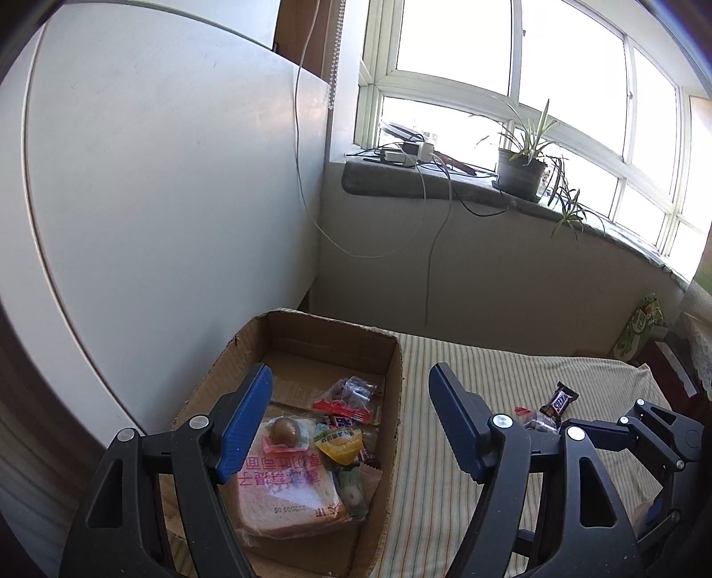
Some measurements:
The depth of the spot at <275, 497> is 0.152 m.
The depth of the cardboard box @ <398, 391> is 0.235 m.
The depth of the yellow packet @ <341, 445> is 0.195 m.
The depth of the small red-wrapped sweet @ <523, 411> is 0.264 m.
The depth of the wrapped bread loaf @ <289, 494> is 0.157 m.
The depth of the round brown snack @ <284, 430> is 0.199 m.
